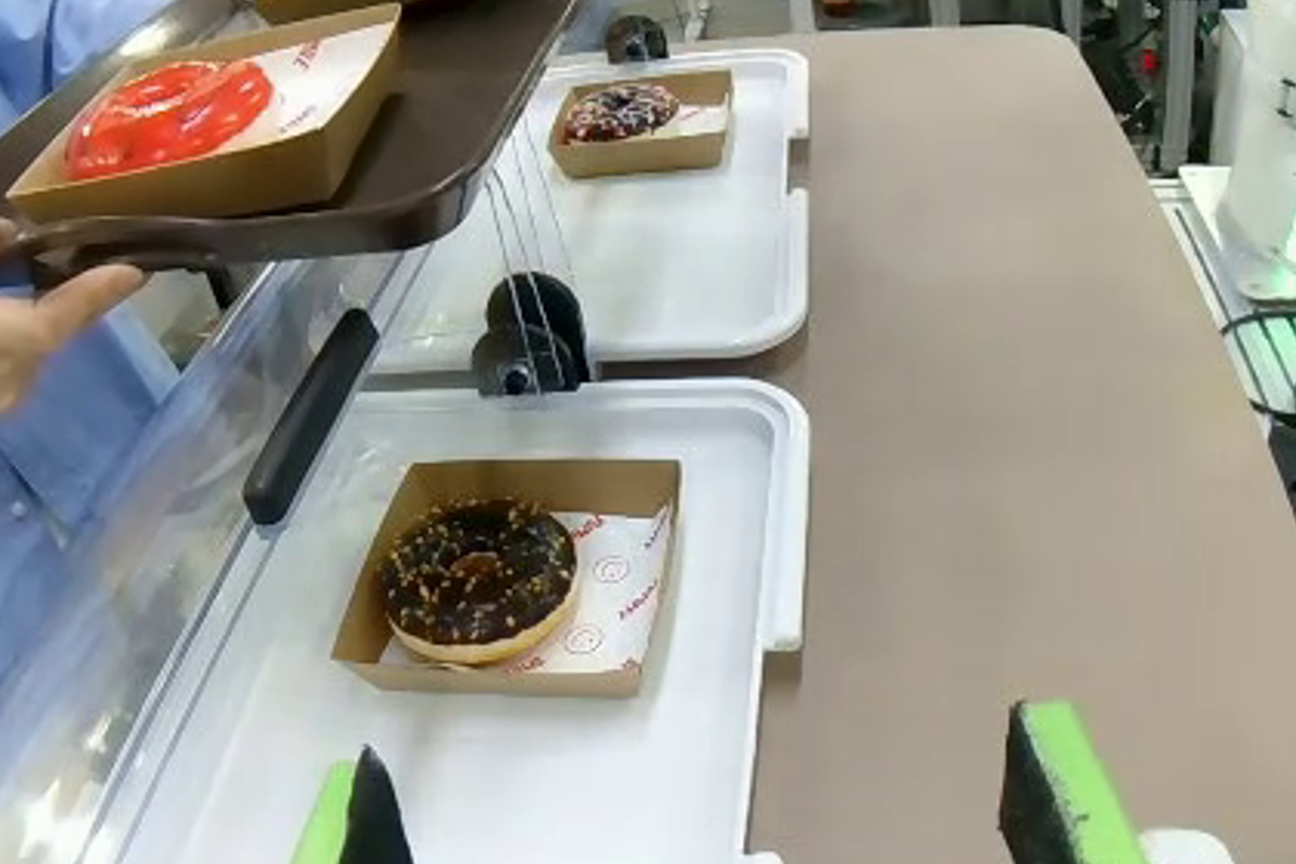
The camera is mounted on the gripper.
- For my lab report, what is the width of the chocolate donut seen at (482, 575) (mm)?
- 92 mm.
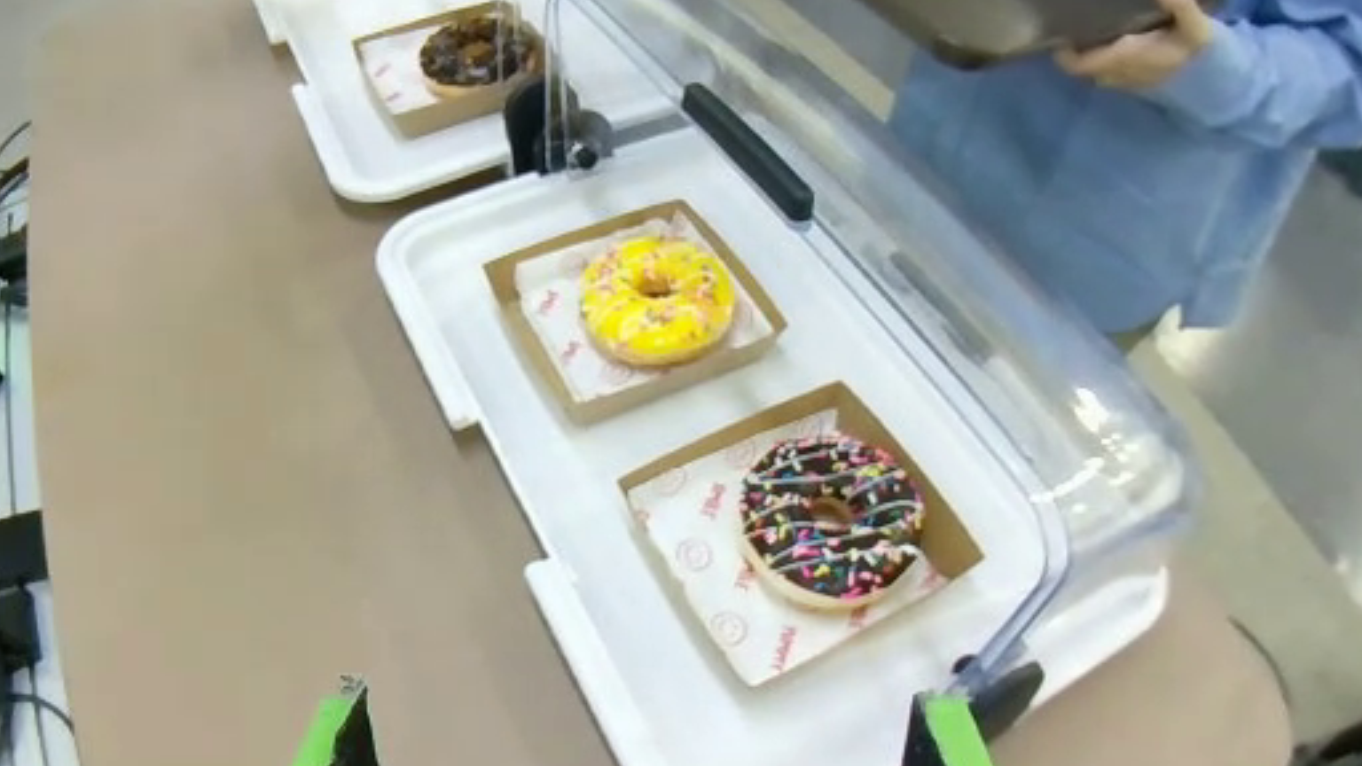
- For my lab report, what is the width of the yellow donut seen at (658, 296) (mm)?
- 90 mm.
